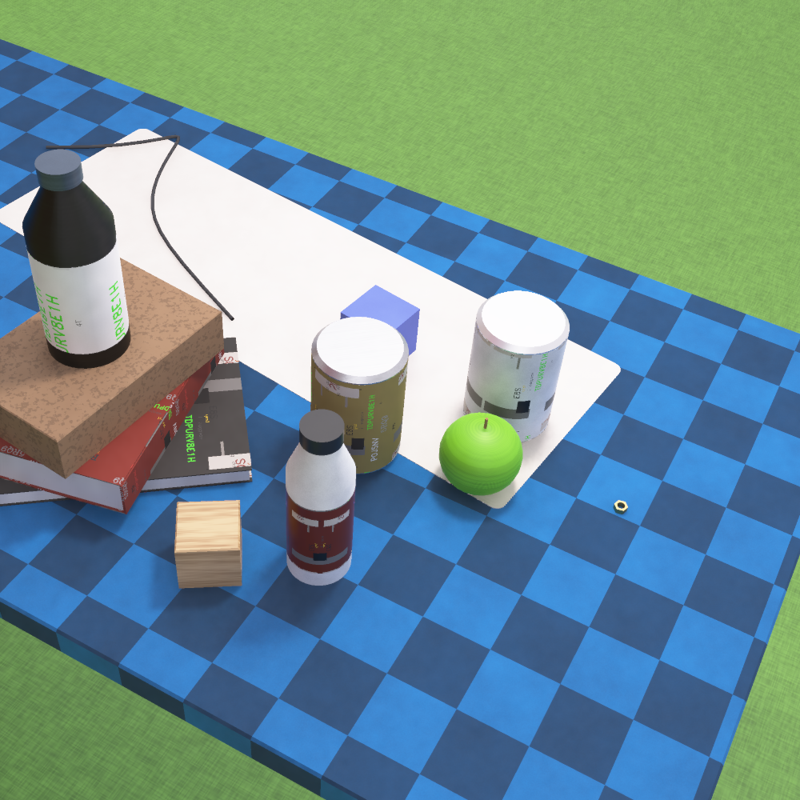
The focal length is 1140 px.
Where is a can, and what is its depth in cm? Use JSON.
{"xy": [517, 360], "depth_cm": 88.2}
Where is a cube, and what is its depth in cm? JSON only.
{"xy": [208, 544], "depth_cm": 80.8}
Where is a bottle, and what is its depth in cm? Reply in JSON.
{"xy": [75, 266], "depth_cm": 78.9}
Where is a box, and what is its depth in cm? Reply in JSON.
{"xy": [111, 394], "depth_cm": 84.2}
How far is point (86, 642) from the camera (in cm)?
79.8
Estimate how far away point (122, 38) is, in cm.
285.6
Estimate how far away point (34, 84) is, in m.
1.296
